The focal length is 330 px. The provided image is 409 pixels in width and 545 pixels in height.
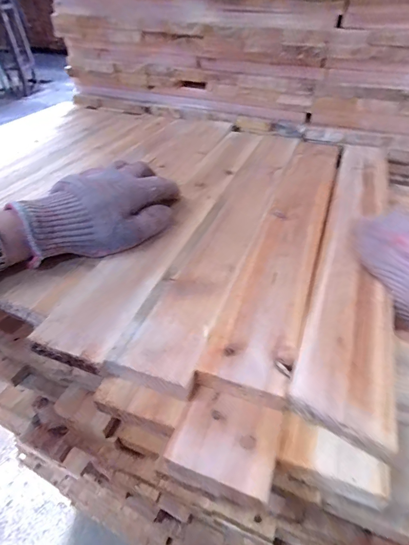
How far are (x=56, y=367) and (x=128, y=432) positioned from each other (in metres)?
0.106

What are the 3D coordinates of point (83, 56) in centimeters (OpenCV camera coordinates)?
(-23.5, -42.0, 64.8)

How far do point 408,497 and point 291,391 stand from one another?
113mm

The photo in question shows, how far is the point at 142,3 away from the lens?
550 millimetres

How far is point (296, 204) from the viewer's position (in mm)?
391

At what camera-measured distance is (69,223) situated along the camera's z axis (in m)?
0.285

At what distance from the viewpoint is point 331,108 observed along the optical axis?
55.1cm

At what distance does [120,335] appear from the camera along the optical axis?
24.2 centimetres

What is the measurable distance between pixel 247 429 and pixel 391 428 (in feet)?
0.267

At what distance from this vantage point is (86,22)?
59.4 centimetres

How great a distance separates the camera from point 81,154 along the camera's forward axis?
49.2 cm

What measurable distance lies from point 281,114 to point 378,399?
0.528 metres

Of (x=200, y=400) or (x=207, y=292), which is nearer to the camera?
(x=200, y=400)

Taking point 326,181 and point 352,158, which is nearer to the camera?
point 326,181

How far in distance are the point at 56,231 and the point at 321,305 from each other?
225 mm

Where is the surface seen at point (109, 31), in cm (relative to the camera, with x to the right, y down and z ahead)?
(-17.0, -42.9, 59.4)

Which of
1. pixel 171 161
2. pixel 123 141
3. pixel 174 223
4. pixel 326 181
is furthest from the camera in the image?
pixel 123 141

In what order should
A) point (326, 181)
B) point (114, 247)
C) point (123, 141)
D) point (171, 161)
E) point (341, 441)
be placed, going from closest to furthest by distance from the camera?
point (341, 441) < point (114, 247) < point (326, 181) < point (171, 161) < point (123, 141)

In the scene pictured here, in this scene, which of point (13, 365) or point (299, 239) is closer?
point (299, 239)

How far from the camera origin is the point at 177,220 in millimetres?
354

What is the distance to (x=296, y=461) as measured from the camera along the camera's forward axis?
7.55 inches

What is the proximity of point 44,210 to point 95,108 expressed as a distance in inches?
19.83

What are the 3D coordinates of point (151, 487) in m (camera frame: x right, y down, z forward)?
(-0.058, 0.233, 0.362)
